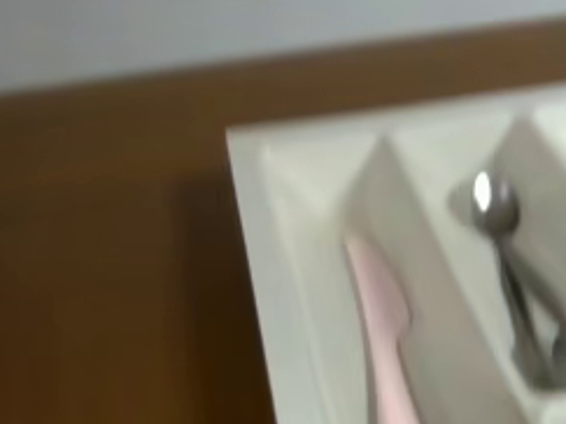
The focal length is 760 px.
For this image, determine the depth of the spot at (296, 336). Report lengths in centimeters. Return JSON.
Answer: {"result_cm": 32.2}
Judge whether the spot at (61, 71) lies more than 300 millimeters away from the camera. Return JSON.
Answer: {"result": true}
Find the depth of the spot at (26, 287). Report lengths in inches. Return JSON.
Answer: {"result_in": 17.0}
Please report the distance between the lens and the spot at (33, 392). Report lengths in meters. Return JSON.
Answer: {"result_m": 0.368}
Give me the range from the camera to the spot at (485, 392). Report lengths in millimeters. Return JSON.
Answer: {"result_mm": 314}
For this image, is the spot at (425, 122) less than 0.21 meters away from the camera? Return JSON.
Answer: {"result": false}
